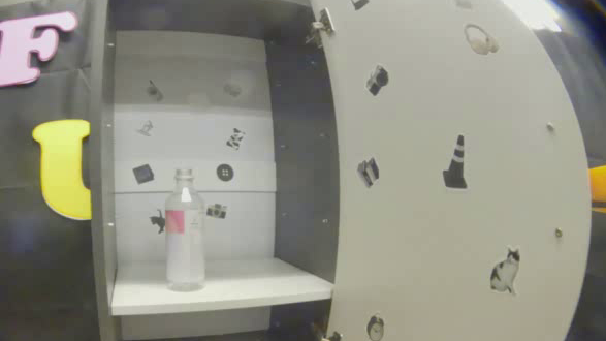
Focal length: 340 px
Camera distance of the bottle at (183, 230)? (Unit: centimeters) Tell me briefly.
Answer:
Measured from the camera, the bottle at (183, 230) is 45.9 centimeters away.
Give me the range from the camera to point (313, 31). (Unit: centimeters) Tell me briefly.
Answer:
In this image, the depth of point (313, 31) is roughly 59.1 centimeters.
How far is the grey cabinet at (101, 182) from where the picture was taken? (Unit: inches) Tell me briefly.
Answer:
The range from the camera to the grey cabinet at (101, 182) is 13.3 inches.
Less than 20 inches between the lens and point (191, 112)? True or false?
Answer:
false
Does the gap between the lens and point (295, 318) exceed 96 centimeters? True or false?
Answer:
false
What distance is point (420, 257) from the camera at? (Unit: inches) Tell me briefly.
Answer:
Along the camera's viewing axis, point (420, 257) is 14.7 inches out.
